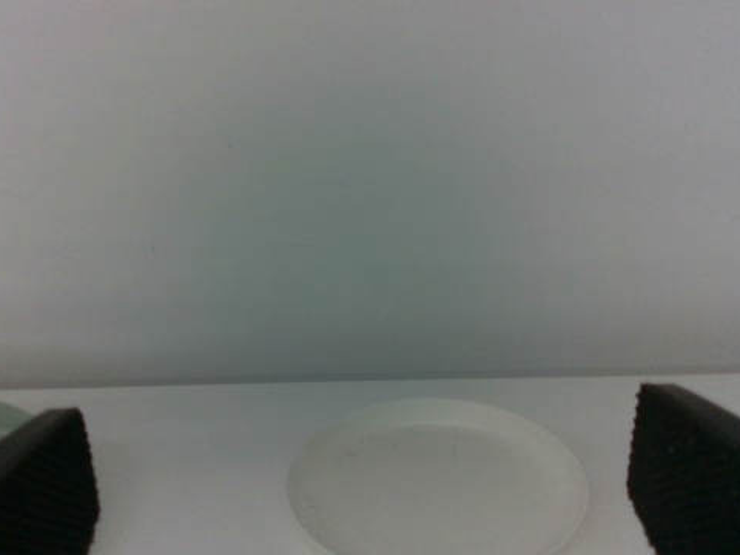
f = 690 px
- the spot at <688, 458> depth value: 0.10 meters
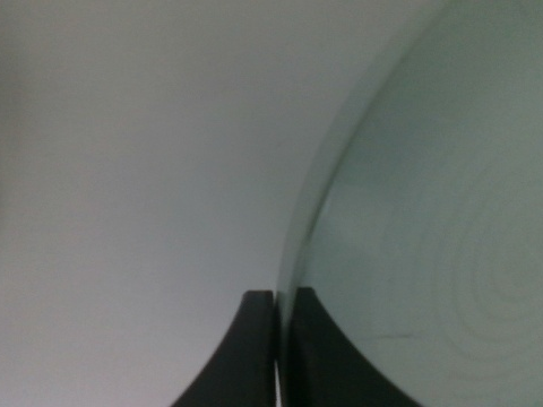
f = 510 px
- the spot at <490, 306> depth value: 0.16 meters
